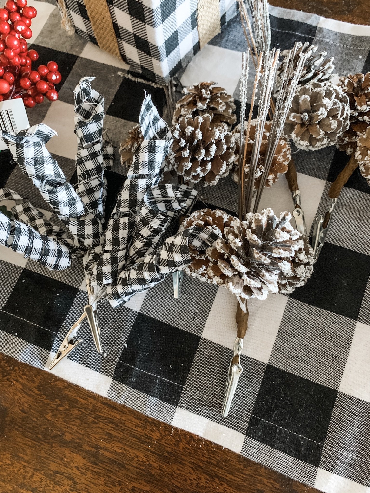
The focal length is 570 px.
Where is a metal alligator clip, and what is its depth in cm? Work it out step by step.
Position in the image: (75, 327)
Edges: (50, 368), (93, 288)
Apparent size = sqrt((93 - 50)**2 + (368 - 288)**2) = 91 px
Real size ~ 5.5 cm
Distance from the camera = focal length * real size / apparent size = 570 * 5.5 / 91 = 34.5 cm
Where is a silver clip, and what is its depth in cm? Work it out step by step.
Position in the image: (233, 376)
Edges: (225, 417), (240, 337)
Apparent size = sqrt((240 - 225)**2 + (417 - 337)**2) = 81 px
Real size ~ 4.7 cm
Distance from the camera = focal length * real size / apparent size = 570 * 4.7 / 81 = 33.1 cm
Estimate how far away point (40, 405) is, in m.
0.34
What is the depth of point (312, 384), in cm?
33.4
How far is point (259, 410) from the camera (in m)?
0.33
